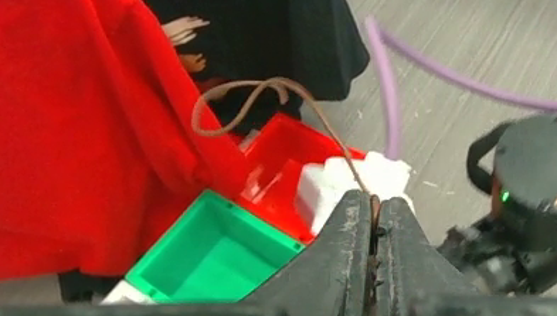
The range from the camera to pixel 335,231 is 11.3 cm.
Between pixel 0,155 and pixel 428,220, the one lying at greater depth is pixel 428,220.
The range from the camera to pixel 262,187 is 73.5 cm.
Between pixel 502,261 and pixel 268,64, the one more in the foreground is pixel 502,261.
The segment joining pixel 428,220 and pixel 335,231 has a length of 59.7 cm.
Pixel 252,152 sits 68.8 cm from the camera.
The estimated distance from pixel 268,64 to pixel 0,155 is 26.8 cm.
The distance of pixel 262,187 from pixel 252,152 is about 6.3 cm.
